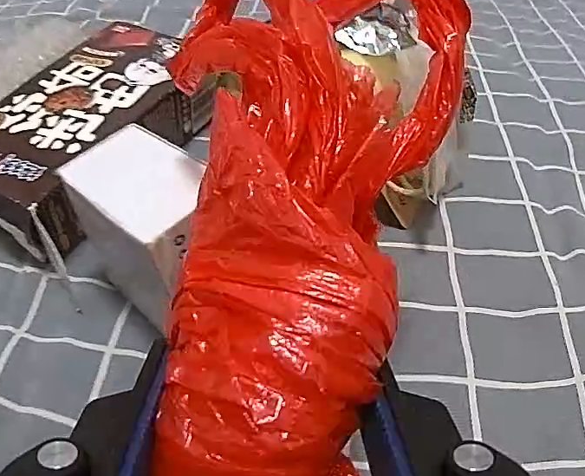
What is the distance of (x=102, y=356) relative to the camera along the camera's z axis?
209 mm

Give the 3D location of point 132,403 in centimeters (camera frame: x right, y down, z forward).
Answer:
(-2.9, 3.1, 9.2)

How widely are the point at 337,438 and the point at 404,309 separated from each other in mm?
138

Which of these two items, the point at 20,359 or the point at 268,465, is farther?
the point at 20,359

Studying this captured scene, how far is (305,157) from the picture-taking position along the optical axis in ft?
0.36

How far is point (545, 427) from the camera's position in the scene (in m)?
0.18

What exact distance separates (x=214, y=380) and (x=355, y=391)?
0.085 ft

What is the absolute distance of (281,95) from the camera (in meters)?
0.11

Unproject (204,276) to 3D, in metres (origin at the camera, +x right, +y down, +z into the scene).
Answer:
(-0.017, 0.007, 0.103)

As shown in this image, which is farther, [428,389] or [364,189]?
[428,389]

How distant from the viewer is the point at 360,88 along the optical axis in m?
0.11

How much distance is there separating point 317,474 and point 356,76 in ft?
0.28

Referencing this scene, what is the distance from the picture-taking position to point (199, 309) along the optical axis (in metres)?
0.10

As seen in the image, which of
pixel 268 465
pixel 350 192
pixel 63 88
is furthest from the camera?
pixel 63 88

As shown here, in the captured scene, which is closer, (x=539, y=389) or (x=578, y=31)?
(x=539, y=389)

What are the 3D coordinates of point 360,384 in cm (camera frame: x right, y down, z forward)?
(1.3, 2.7, 9.6)

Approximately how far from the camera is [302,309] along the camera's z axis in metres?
0.10

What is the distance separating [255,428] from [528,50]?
17.37 inches

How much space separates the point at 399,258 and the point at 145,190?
0.406 feet

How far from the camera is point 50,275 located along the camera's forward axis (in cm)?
24.5

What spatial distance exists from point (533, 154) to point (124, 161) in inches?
9.56

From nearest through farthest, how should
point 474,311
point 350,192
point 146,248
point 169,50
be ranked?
point 350,192 → point 146,248 → point 474,311 → point 169,50

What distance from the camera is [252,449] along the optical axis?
0.09 meters
